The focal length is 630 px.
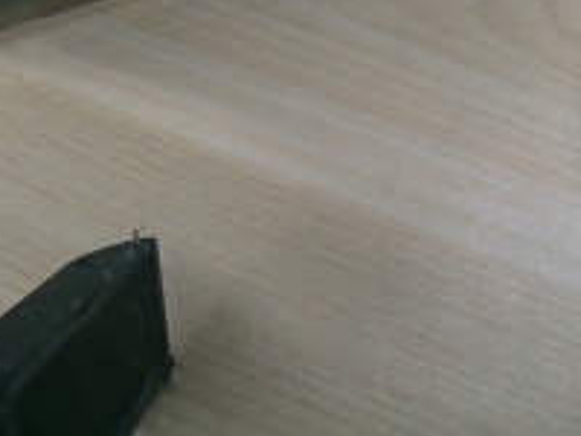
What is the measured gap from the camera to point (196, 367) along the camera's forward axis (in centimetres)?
10.3

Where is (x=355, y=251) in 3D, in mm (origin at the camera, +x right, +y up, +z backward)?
(12, -6, -109)

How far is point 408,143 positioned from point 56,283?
0.226 ft

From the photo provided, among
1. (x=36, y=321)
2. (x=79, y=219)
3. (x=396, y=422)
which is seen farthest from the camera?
(x=79, y=219)

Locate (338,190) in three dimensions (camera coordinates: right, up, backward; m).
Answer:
(0.009, 0.005, -0.116)

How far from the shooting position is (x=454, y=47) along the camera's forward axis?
12.9 cm

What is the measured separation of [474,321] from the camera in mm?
100

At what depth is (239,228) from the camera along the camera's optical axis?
11.5 centimetres

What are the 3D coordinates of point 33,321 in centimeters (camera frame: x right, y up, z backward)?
(-2.5, -1.0, -6.7)

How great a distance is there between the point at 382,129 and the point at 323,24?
31 mm

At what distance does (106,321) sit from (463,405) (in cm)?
5.4

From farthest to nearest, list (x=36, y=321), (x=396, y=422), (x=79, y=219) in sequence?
1. (x=79, y=219)
2. (x=396, y=422)
3. (x=36, y=321)

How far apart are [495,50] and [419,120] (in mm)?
24

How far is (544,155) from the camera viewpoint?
4.46 inches

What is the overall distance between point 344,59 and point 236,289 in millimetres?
54

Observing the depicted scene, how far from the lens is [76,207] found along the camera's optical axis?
12.1 centimetres

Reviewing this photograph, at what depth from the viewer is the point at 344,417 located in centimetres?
9.6

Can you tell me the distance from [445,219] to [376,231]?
1.3 centimetres

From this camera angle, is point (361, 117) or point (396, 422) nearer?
point (396, 422)

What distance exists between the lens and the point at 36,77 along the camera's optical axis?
0.138 metres

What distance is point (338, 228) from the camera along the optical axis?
0.112 metres

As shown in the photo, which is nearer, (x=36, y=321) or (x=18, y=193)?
(x=36, y=321)

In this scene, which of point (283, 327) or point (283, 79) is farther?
point (283, 79)
